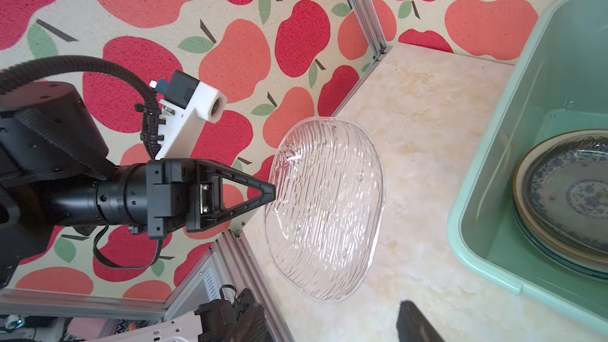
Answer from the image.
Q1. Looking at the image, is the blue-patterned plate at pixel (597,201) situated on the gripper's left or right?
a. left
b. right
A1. b.

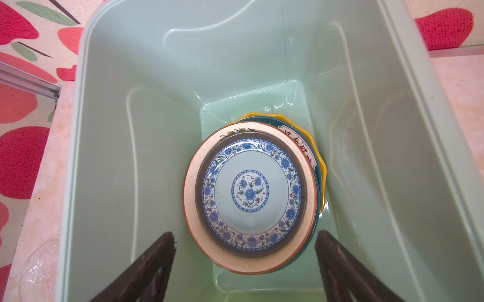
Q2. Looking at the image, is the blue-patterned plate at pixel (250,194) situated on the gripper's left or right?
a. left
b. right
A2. b.

